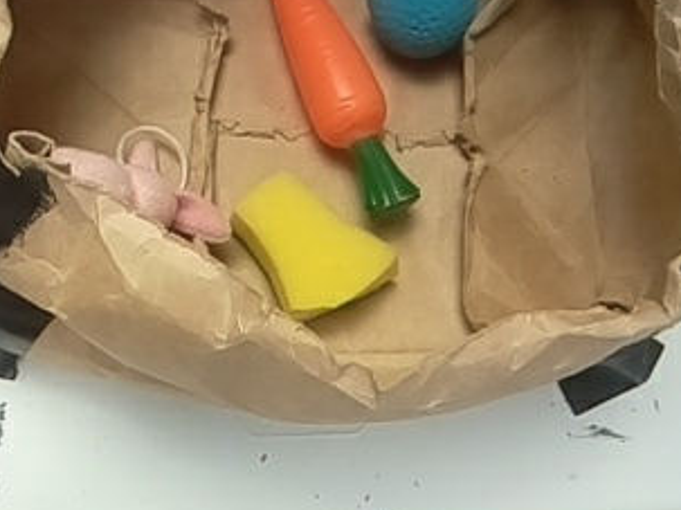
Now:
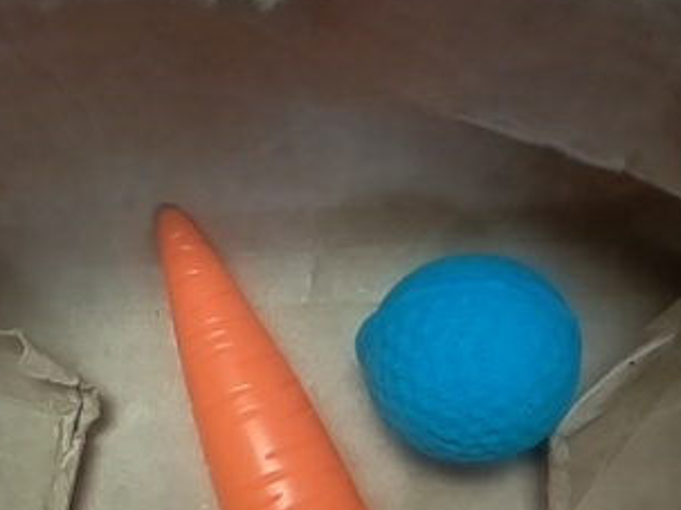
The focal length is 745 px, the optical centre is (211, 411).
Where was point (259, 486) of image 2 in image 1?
[316, 53]
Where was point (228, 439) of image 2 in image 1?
[301, 37]
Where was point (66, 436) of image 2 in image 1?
[212, 46]
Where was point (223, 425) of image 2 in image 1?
[298, 32]
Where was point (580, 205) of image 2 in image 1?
out of view
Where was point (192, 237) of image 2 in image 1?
out of view
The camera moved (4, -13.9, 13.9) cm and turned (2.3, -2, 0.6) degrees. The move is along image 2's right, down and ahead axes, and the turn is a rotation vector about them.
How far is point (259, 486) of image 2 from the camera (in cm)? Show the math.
Match in image 1: (316, 53)
Lens distortion: small
Without the rotation = (316, 53) rotated by (-2.3, 2, -0.6) degrees = (337, 86)
Disparity in y = 86 - 486 = -400 px
Pixels from centre = 86 - 411 = -325 px
Depth = (focal length · move down - pixels from centre · move ahead) / disparity = (745 · (-13.9) - (-325) · 13.9) / (-400) = (-10355.5 - (-4517.5)) / (-400) = -5838 / (-400) = 14.6 cm
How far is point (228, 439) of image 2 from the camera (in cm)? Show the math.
Match in image 1: (301, 37)
Lens distortion: small
Without the rotation = (301, 37) rotated by (-2.3, 2, -0.6) degrees = (322, 71)
Disparity in y = 71 - 439 = -368 px
Pixels from centre = 71 - 411 = -340 px
Depth = (focal length · move down - pixels from centre · move ahead) / disparity = (745 · (-13.9) - (-340) · 13.9) / (-368) = (-10355.5 - (-4726)) / (-368) = -5629.5 / (-368) = 15.3 cm
